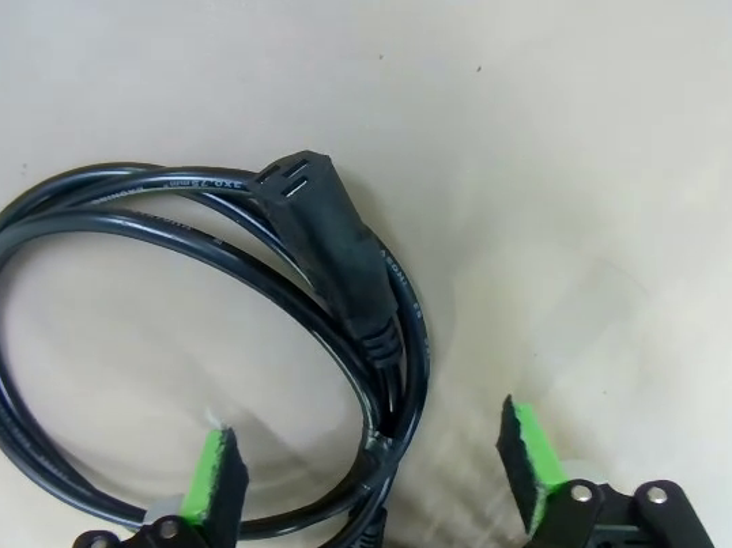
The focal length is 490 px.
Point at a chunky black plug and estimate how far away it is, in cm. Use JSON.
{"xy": [300, 191], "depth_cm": 9.6}
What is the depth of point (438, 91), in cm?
12.1
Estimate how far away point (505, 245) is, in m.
0.139
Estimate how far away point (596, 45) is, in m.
0.116
